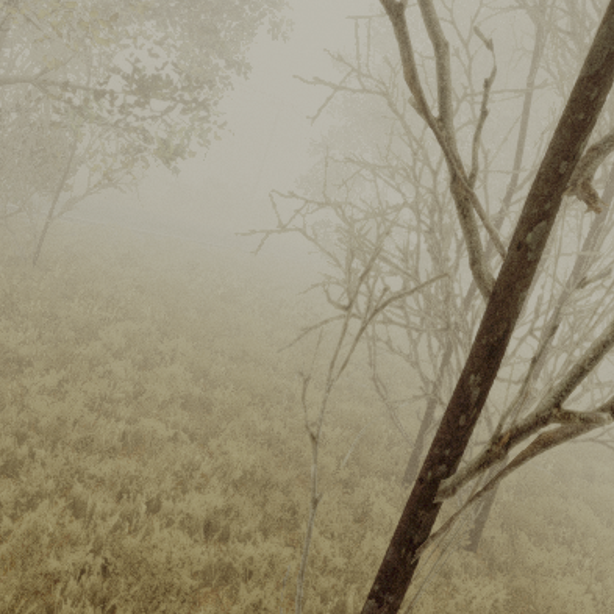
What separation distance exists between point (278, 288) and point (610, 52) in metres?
15.3

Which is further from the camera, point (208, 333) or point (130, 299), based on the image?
point (208, 333)

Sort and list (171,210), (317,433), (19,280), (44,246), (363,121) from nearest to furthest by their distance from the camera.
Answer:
(317,433) < (19,280) < (44,246) < (363,121) < (171,210)

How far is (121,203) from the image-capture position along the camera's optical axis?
30.0m

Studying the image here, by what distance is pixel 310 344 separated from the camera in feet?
40.3

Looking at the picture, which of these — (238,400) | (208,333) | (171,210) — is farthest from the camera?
(171,210)

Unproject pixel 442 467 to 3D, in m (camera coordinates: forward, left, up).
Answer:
(2.11, -0.57, -0.65)

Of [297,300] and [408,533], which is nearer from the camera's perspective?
[408,533]

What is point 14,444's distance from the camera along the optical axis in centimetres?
542

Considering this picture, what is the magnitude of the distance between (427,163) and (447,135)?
3968 millimetres

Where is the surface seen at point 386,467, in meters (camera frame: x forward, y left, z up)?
(7.87, -1.25, -2.43)

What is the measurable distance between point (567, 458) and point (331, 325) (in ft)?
25.0

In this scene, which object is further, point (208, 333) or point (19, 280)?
point (208, 333)

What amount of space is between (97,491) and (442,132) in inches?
203

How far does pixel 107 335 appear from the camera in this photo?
865cm

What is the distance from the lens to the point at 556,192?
1812mm

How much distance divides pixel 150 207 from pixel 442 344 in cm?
2948

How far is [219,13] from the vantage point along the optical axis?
11.6 m

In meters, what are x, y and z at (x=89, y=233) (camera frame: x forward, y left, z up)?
(16.71, 7.09, 2.50)

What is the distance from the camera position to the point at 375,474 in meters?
7.23

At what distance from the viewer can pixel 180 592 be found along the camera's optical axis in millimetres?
4380

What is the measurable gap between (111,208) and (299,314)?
49.1 ft

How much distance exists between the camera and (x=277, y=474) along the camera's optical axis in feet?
21.5
